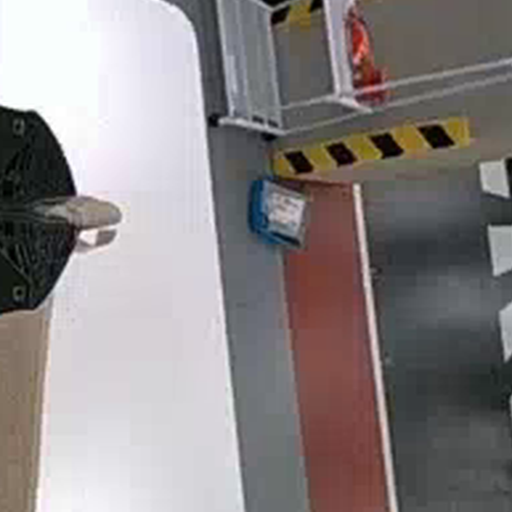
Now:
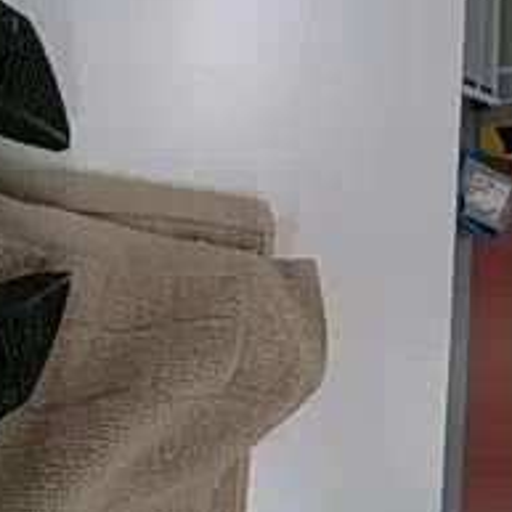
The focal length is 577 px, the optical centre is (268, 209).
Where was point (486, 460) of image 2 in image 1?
[324, 440]
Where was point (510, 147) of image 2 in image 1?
[298, 168]
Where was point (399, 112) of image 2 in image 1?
[164, 162]
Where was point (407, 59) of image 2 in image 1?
[165, 129]
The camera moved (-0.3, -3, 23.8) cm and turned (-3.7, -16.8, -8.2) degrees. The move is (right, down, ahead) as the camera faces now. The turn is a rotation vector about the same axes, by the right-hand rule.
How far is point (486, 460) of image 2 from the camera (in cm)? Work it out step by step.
In image 1: (324, 440)
Lens distortion: small
With the camera's turn undone = (324, 440) rotated by (3.7, 16.8, 8.2) degrees = (467, 429)
Parallax in y = 429 - 460 = -31 px
Pixels from centre = 429 - 209 = 220 px
Depth = (focal length * move down - pixels from centre * move ahead) / parallax = (577 * (-3) - 220 * 23.8) / (-31) = (-1731 - 5236) / (-31) = -6967 / (-31) = 224.7 cm
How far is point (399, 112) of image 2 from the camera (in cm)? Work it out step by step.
In image 1: (164, 162)
Lens distortion: small
With the camera's turn undone = (164, 162) rotated by (3.7, 16.8, 8.2) degrees = (344, 122)
Parallax in x = 344 - 399 = -55 px
Pixels from centre = 344 - 268 = 76 px
Depth = (focal length * move right - pixels from centre * move ahead) / parallax = (577 * (-0.3) - 76 * 23.8) / (-55) = (-173.1 - 1808.8) / (-55) = -1981.9 / (-55) = 36.0 cm
